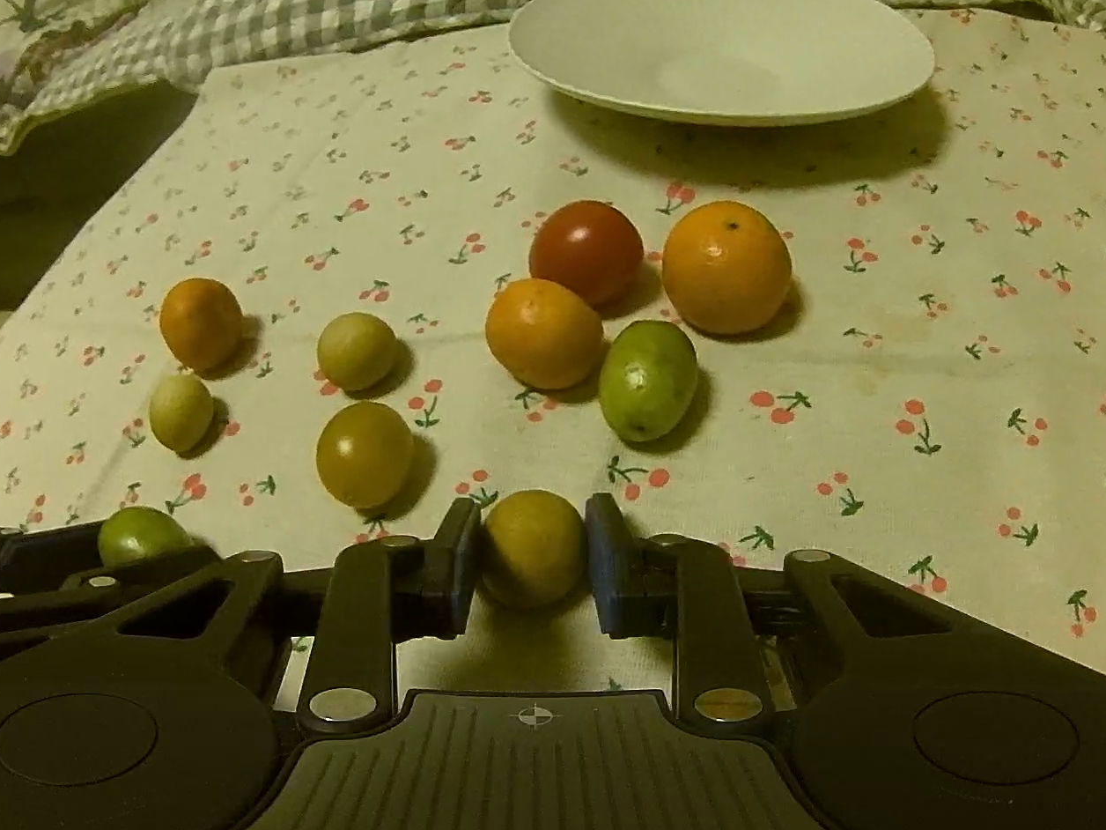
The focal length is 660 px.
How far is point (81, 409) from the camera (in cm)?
24.2
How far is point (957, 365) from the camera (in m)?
0.175
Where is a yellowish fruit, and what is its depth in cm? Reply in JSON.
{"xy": [531, 545], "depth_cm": 12.7}
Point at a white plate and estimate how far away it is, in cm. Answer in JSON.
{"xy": [722, 44], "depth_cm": 33.4}
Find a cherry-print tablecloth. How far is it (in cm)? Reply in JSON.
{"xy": [976, 292], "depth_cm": 19.2}
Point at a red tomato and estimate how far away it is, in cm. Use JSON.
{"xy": [586, 252], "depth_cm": 20.7}
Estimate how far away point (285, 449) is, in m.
0.208
